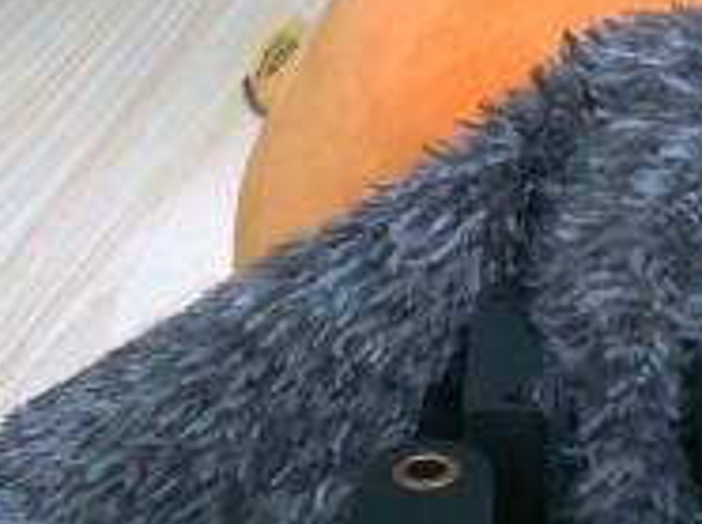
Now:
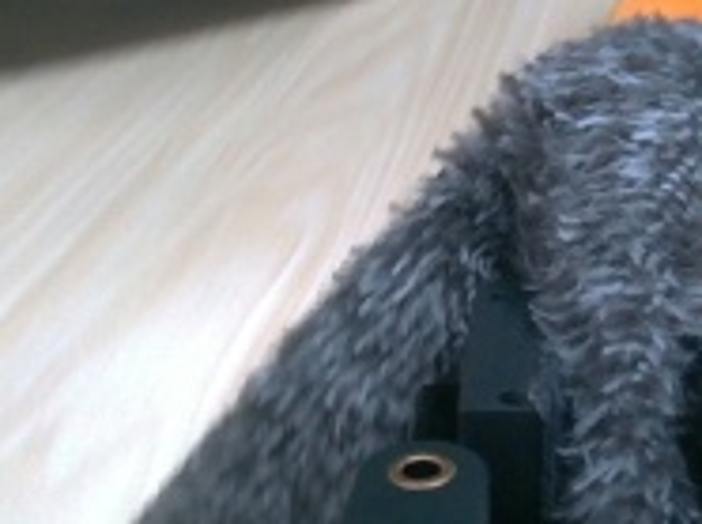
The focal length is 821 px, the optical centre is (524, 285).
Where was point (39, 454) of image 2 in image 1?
[106, 311]
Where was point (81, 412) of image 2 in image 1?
[141, 272]
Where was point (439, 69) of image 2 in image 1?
out of view
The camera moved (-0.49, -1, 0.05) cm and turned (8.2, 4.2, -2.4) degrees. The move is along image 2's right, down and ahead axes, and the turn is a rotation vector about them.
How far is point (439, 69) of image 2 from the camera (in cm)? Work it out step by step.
Same point in image 1: out of view, so can't triangulate
Depth by eye: about 31.7 cm
